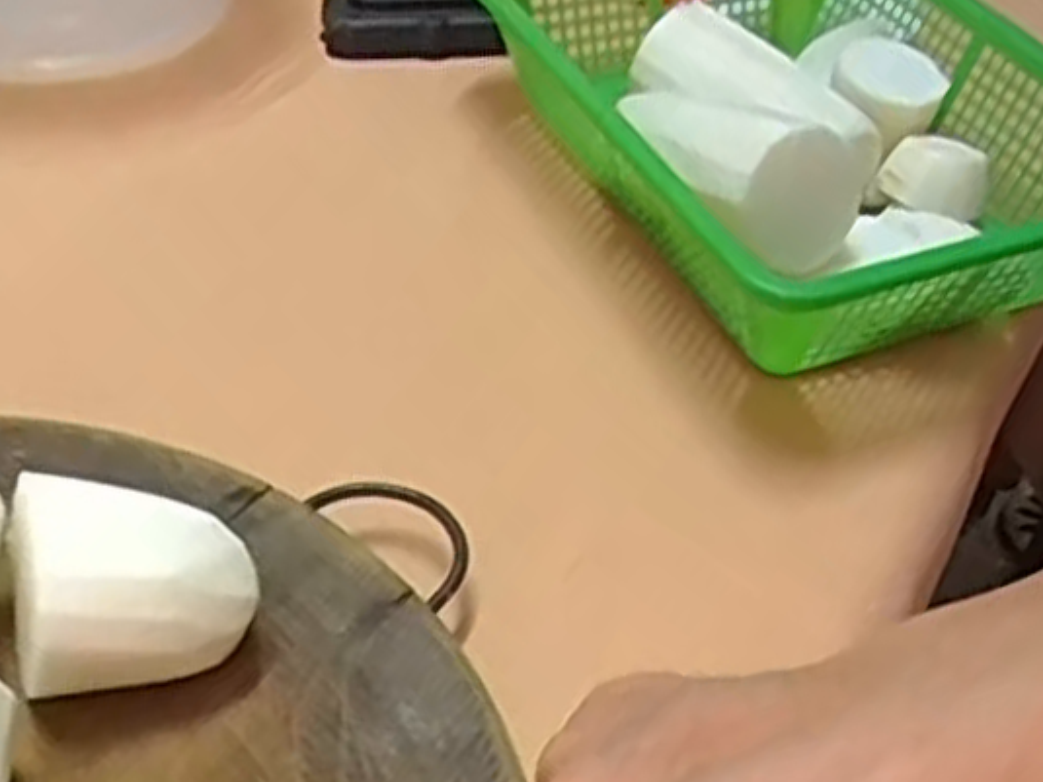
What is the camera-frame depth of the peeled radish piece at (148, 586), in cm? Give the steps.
Edges: (13, 586), (259, 586)
True size across the view ≈ 6.5 cm
Apparent size = 259 - 13 = 246 px
Focal length ≈ 1310 px
Distance = focal length * true size / apparent size = 1310 * 6.5 / 246 = 34.6 cm
